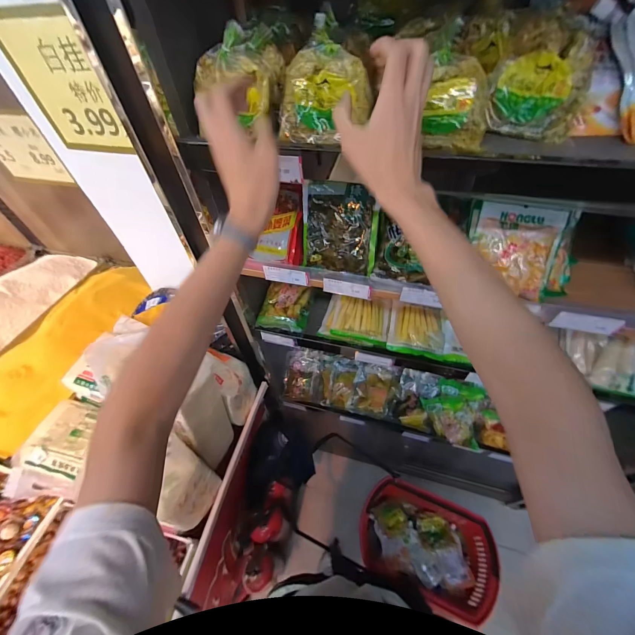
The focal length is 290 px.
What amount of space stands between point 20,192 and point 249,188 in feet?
4.651

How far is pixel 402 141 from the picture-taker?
1.010 ft

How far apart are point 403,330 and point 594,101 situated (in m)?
0.498

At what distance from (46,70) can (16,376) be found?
86.0 centimetres

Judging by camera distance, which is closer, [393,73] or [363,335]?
[393,73]

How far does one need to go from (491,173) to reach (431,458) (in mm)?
1034

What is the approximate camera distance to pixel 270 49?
0.424 metres

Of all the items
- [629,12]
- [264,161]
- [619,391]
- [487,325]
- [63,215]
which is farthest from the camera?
[63,215]

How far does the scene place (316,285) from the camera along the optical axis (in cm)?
59.5

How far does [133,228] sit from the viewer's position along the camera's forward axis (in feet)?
2.991

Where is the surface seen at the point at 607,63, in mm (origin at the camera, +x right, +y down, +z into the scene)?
(387, -340, 388)

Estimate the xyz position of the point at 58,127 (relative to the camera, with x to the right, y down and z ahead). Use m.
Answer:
(-0.589, -0.432, 0.661)

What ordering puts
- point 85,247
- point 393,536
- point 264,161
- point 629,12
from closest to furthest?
point 264,161, point 629,12, point 393,536, point 85,247

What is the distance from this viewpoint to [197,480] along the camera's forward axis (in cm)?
69.3

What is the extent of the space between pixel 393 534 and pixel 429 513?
0.194 meters

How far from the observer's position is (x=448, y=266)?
0.290m

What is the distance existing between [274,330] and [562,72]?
27.01 inches

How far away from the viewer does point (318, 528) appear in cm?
147.5

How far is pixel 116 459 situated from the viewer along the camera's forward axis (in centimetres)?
25.0

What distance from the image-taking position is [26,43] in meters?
0.539

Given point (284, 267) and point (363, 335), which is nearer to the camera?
point (284, 267)

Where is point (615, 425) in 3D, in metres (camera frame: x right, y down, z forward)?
(0.934, 0.336, 0.909)

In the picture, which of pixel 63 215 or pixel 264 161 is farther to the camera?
pixel 63 215
